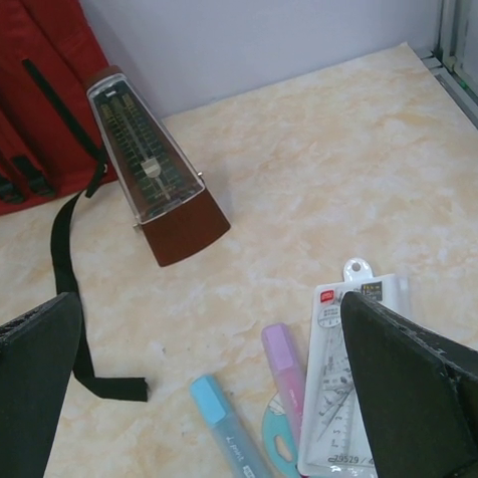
How far is the black bag strap at (110, 388) from my fingertips?
(A) 29.9 centimetres (B) 52.6 centimetres (C) 162.7 centimetres (D) 92.5 centimetres
Answer: A
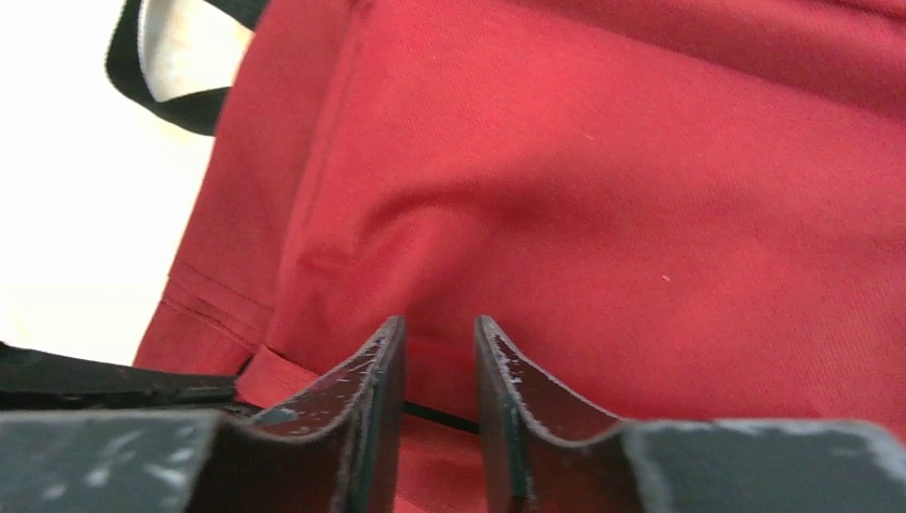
How far is the bag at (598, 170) from my fingertips?
(A) 1.7 centimetres (B) 3.4 centimetres (C) 6.9 centimetres
Answer: C
